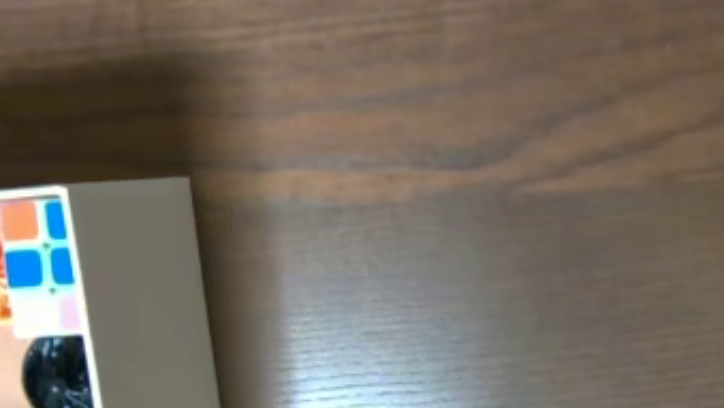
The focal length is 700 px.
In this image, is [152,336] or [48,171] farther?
[48,171]

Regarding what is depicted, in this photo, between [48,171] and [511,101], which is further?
[48,171]

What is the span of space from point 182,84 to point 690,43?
0.236m

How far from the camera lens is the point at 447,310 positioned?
327mm

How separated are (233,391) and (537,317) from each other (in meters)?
0.154

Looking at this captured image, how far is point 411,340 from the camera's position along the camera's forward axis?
33.1cm

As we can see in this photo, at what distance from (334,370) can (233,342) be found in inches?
2.02

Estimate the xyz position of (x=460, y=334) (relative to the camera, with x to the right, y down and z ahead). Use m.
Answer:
(0.048, 0.062, 0.326)

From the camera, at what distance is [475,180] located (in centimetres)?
32.2

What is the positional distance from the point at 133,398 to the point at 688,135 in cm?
26.0

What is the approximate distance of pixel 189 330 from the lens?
0.326m

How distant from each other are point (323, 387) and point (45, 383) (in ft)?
0.404

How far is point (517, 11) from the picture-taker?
1.031 ft

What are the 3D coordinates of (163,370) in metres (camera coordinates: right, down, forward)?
(-0.082, 0.070, 0.299)

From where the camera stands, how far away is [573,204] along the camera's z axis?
12.35 inches

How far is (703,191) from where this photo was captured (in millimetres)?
302

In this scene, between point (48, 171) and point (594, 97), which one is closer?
point (594, 97)

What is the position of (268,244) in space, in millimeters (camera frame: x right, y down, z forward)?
(-44, 20, 341)

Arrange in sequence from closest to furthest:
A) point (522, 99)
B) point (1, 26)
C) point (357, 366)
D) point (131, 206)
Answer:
1. point (131, 206)
2. point (522, 99)
3. point (357, 366)
4. point (1, 26)

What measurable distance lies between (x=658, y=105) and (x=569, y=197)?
0.058m

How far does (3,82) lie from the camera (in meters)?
0.361

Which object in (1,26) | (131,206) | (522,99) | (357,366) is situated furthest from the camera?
(1,26)

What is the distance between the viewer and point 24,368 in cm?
32.6
